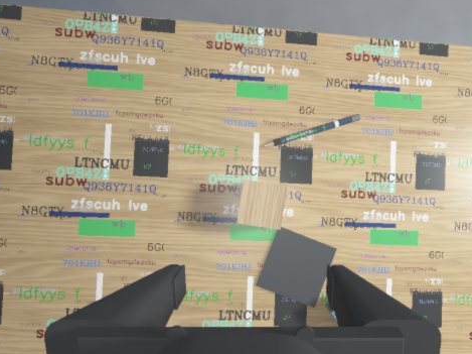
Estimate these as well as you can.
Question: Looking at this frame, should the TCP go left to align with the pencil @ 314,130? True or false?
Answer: false

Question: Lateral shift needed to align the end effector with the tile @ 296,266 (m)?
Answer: right by 0.033m

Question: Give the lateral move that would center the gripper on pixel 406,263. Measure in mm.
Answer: right by 187mm

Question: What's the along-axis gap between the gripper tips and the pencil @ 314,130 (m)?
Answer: 0.329m

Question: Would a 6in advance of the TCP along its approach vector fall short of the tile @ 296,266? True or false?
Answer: true

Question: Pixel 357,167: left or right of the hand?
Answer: right

